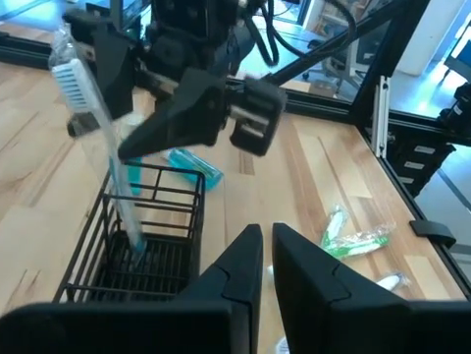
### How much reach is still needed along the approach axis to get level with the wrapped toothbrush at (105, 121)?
The forward distance from the fingertips along the gripper's axis to the wrapped toothbrush at (105, 121) is 9.3 cm.

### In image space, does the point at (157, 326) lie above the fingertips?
No.

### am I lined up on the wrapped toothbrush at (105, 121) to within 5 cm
No

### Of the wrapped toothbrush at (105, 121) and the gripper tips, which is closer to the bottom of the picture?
The gripper tips are nearer the bottom of the picture than the wrapped toothbrush at (105, 121).

